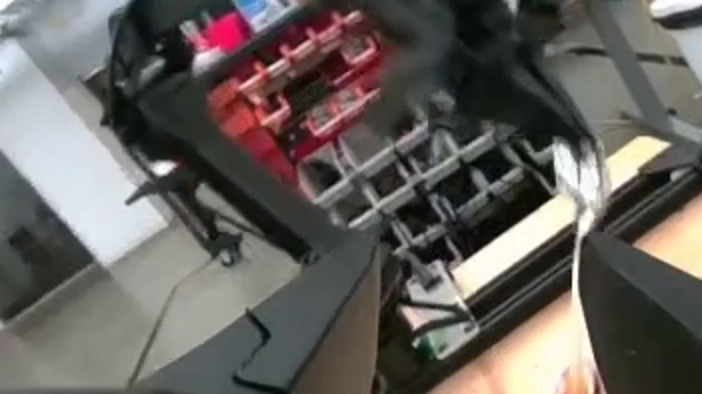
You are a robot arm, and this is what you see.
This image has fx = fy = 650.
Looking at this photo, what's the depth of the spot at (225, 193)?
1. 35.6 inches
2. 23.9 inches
2
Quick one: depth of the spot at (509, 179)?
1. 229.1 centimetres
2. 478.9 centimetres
1
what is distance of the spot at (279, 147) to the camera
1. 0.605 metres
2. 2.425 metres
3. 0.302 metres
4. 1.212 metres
2
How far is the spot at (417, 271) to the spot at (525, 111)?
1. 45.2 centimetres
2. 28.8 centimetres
1
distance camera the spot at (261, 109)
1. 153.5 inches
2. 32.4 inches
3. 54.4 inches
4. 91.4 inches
4
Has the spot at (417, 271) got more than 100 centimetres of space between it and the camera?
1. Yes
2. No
2
